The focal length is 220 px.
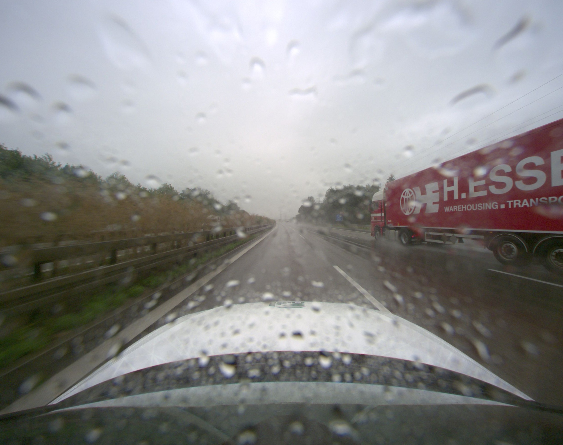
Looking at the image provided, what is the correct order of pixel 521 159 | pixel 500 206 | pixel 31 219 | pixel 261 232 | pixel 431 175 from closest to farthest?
pixel 31 219
pixel 521 159
pixel 500 206
pixel 431 175
pixel 261 232

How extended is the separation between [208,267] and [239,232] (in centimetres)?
1037

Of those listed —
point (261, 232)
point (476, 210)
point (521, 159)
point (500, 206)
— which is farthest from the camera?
point (261, 232)

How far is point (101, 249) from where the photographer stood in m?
3.93

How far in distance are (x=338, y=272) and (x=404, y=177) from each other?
9.12 meters

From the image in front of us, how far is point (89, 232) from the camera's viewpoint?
14.4ft

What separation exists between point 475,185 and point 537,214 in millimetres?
2223

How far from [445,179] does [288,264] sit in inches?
310

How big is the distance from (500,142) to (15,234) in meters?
12.3

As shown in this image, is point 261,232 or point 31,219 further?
point 261,232

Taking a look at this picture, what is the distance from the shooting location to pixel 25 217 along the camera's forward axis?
3.35 meters

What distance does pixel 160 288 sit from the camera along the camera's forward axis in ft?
16.1

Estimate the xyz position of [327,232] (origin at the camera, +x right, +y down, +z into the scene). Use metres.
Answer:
(13.49, 2.82, 63.43)

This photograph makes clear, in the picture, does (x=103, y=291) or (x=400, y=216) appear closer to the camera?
(x=103, y=291)

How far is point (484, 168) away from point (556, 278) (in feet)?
12.7

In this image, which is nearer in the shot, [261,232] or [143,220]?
[143,220]

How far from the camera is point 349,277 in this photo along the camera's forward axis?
5.71 meters

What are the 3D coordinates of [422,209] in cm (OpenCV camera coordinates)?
(718, -64, 1093)

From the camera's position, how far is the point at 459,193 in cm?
857

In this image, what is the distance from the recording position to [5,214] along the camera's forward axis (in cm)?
322

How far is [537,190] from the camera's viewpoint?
5.92 metres

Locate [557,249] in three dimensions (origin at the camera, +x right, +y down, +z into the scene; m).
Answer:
(7.12, 0.68, 5.49)

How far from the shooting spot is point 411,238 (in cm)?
1160
